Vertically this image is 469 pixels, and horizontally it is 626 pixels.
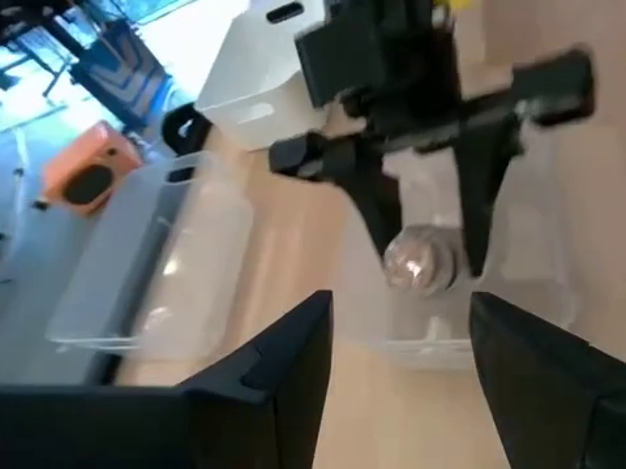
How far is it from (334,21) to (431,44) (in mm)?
56

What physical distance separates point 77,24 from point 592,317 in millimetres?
3136

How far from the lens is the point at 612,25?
372 mm

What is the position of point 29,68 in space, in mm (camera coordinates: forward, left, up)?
(4035, 2549, 1501)

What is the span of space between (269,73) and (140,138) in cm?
248.4

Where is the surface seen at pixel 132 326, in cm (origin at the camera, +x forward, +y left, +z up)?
(47.0, 19.3, -9.9)

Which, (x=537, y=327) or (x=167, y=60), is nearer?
(x=537, y=327)

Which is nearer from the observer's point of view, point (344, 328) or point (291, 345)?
point (291, 345)

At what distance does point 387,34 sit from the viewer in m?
0.173

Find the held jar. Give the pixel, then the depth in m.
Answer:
(421, 255), 0.206 m

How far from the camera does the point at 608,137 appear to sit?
12.47 inches

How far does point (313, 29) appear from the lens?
185 millimetres

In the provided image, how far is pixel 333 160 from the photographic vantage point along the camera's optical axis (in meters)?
0.248

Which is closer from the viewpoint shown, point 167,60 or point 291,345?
point 291,345

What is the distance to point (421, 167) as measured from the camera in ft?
1.295

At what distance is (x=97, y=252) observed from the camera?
452 mm

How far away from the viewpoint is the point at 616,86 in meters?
0.336

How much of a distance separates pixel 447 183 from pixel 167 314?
0.313m
